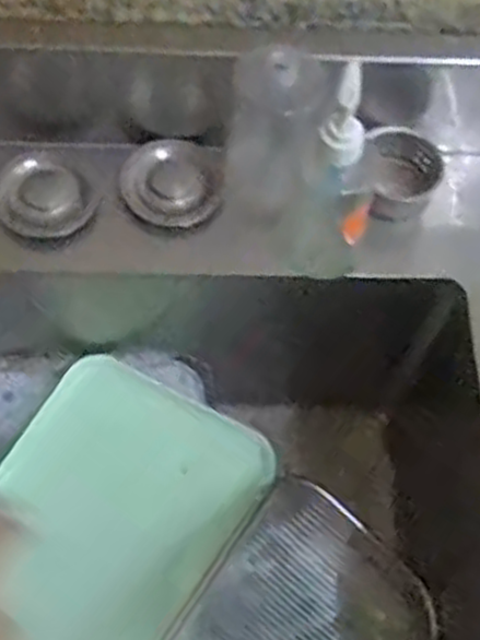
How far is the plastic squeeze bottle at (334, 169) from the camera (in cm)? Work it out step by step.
Endpoints: (358, 60), (315, 277)
Physical size ≈ 16.3 cm
Size in pixels = sqrt((358 - 315)^2 + (277 - 60)^2) = 221 px
Focal length ≈ 850 px
Distance from the camera = focal length * physical size / size in pixels = 850 * 16.3 / 221 = 62.7 cm
